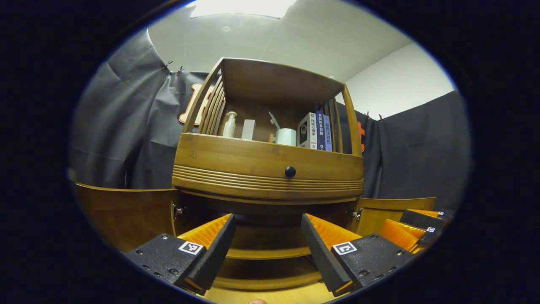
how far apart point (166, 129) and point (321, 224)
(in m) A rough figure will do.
0.71m.
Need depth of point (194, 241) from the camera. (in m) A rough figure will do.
0.07m.
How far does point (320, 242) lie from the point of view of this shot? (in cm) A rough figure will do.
7cm.
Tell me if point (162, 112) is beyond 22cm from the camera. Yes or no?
Yes.
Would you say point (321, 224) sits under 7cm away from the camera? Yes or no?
No.
